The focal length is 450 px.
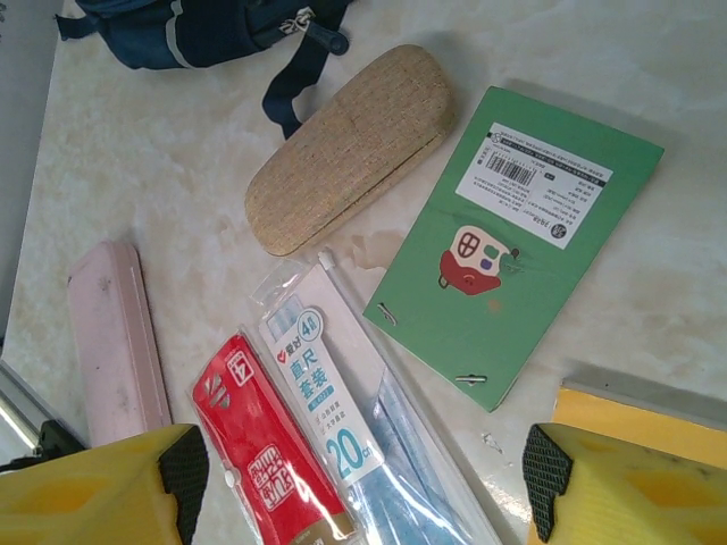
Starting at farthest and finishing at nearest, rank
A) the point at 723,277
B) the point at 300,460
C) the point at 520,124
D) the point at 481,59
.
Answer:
the point at 300,460 → the point at 481,59 → the point at 520,124 → the point at 723,277

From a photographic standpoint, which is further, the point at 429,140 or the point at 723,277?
the point at 429,140

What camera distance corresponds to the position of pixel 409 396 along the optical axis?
10.40 inches

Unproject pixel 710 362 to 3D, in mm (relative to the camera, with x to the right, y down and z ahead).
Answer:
(151, 37, 192)

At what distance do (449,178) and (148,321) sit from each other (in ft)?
0.994

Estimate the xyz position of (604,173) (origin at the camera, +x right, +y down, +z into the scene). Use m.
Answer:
(0.111, -0.048, 0.204)

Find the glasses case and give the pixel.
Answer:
(353, 148)

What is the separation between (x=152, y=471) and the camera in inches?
2.87

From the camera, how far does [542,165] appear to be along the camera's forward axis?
218 mm

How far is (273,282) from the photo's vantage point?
0.319 m

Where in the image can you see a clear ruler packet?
(329, 385)

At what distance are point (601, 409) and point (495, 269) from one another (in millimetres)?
80

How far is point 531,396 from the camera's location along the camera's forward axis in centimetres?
23.1

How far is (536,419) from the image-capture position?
22.9 centimetres

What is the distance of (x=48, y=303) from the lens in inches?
20.59

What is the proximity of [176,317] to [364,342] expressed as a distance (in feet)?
0.645

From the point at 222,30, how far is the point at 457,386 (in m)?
0.304

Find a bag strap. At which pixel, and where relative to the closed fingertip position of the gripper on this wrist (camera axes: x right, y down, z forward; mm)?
(297, 85), offset (-47, -170, 219)

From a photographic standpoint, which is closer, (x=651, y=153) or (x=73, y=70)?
(x=651, y=153)

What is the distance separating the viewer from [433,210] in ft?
0.815

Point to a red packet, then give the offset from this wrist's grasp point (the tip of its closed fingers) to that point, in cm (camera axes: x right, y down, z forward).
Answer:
(267, 443), offset (-6.9, 8.3, 22.3)
